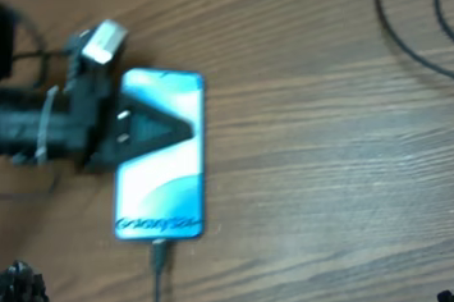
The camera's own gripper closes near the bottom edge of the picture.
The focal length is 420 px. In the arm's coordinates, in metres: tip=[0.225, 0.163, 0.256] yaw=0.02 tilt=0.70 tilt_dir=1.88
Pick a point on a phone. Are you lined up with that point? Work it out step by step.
Phone: at (160, 179)
Spot straight below the gripper: (328, 249)
Error right in the image: about -0.146 m
Error up in the image: about 0.059 m
Image right, in the arm's axes = (cos(yaw), sin(yaw)) = (cos(0.02), sin(0.02)) = (1.000, 0.020)
Image up, in the arm's axes = (-sin(yaw), cos(yaw)) = (-0.020, 1.000)
Move = error right * image right + error up * image up = -0.146 * (1.000, 0.020) + 0.059 * (-0.020, 1.000) = (-0.147, 0.056) m
New position = tip + move = (0.225, 0.163) + (-0.147, 0.056) = (0.078, 0.219) m
Distance to move = sqrt((-0.147)^2 + 0.056^2) = 0.157 m
Lined up (within 0.02 m)? 0.157 >= 0.02, so no
